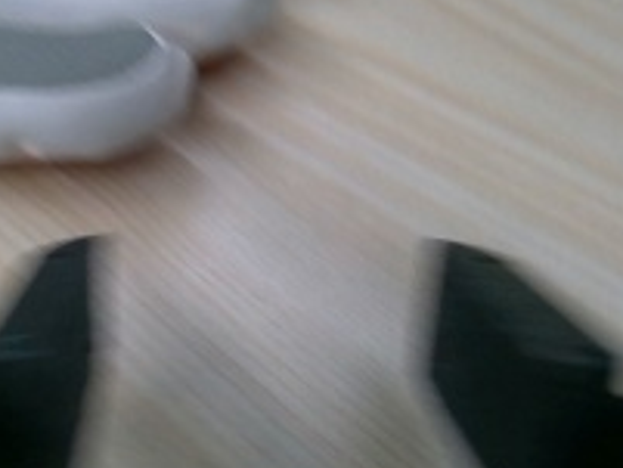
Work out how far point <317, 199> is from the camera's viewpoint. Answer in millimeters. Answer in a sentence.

In camera coordinates, point <317, 199> has a depth of 138 millimetres.

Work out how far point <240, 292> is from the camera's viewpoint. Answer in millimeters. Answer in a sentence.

In camera coordinates, point <240, 292> has a depth of 126 millimetres.

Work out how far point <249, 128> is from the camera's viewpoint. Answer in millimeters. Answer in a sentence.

In camera coordinates, point <249, 128> has a depth of 146 millimetres.

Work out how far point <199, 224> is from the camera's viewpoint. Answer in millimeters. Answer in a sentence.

In camera coordinates, point <199, 224> has a depth of 132 millimetres.

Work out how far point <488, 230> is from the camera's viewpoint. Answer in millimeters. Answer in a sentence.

In camera coordinates, point <488, 230> has a depth of 139 millimetres.

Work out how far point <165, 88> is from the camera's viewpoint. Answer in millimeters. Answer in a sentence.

In camera coordinates, point <165, 88> has a depth of 120 millimetres.

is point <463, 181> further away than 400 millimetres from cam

No

